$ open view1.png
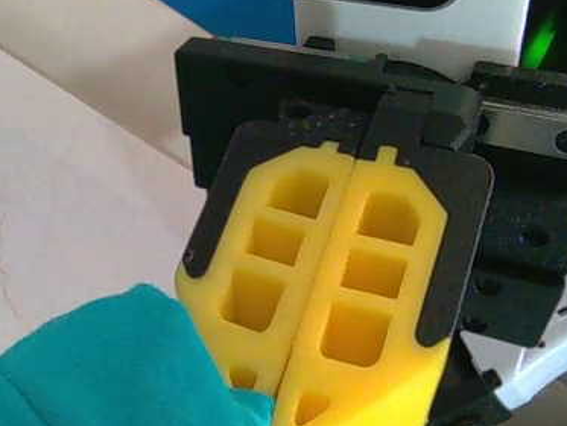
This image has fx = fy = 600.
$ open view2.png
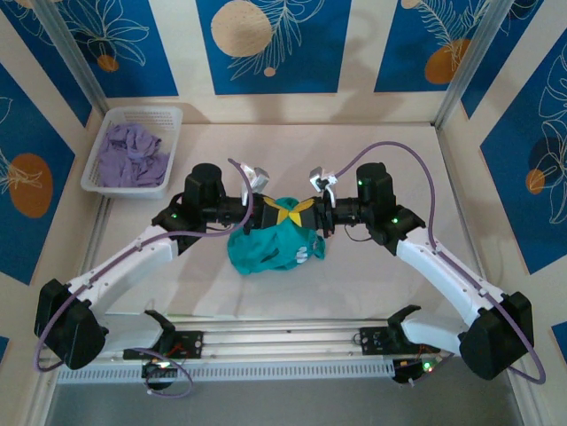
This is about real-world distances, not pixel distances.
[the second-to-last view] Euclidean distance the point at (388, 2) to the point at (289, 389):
7.6 cm
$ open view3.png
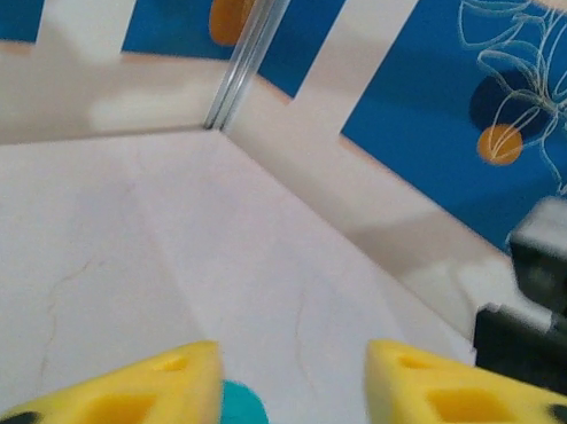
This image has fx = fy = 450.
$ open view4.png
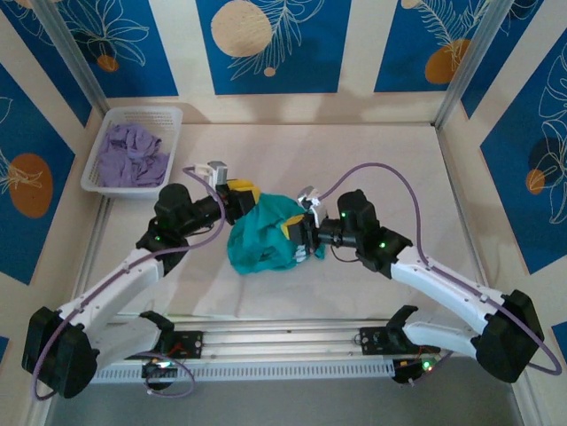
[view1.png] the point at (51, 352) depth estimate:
7.5 cm
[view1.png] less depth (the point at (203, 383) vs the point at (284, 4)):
The point at (203, 383)
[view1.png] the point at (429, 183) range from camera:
11.4 cm
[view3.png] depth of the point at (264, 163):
88.2 cm
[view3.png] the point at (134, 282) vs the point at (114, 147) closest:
The point at (134, 282)
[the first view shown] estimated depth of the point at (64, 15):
66.7 cm
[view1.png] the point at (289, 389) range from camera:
9.6 cm
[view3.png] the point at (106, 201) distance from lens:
56.5 cm
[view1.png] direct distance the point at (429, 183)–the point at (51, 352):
7.3 cm
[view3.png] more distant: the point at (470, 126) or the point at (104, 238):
The point at (470, 126)
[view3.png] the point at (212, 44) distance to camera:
77.2 cm
